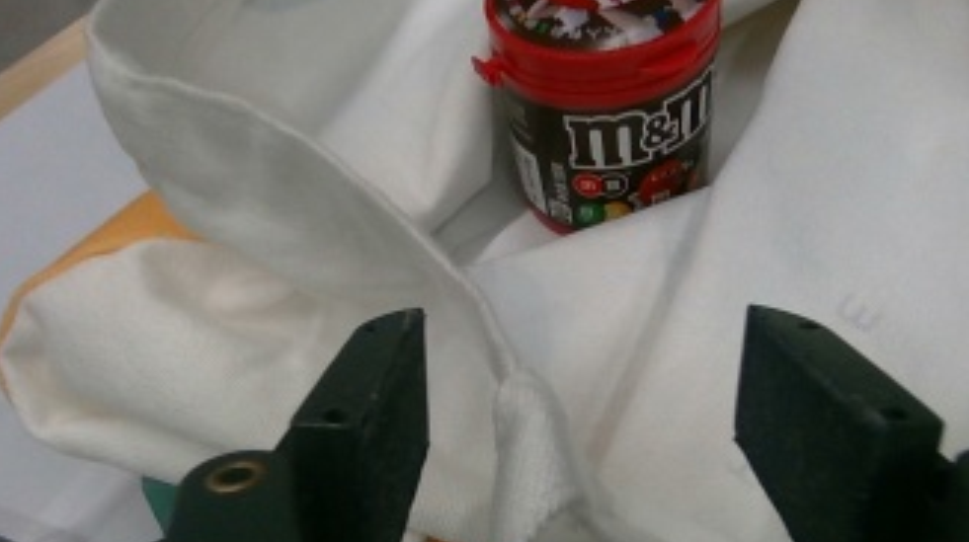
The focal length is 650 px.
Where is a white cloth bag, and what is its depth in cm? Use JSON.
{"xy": [917, 211], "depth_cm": 16.2}
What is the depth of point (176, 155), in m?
0.131
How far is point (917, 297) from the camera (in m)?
0.152
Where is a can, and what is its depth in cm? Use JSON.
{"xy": [603, 31], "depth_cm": 15.8}
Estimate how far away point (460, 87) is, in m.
0.204
